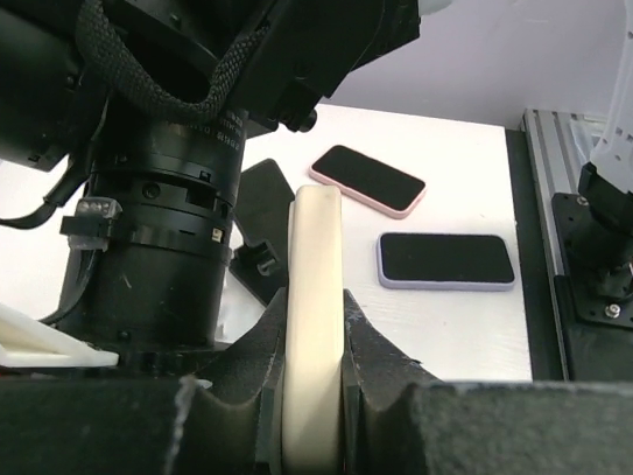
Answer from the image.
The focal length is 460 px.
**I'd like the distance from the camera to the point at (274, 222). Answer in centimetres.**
It's about 43.8 centimetres away.

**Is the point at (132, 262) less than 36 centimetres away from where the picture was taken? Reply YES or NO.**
YES.

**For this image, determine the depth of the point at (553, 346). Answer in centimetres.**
The point at (553, 346) sits about 45.5 centimetres away.

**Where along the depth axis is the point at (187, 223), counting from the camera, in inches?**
Its depth is about 6.2 inches.

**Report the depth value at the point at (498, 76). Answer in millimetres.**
Roughly 714 millimetres from the viewpoint.

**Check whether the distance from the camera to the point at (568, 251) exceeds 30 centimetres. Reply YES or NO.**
YES.

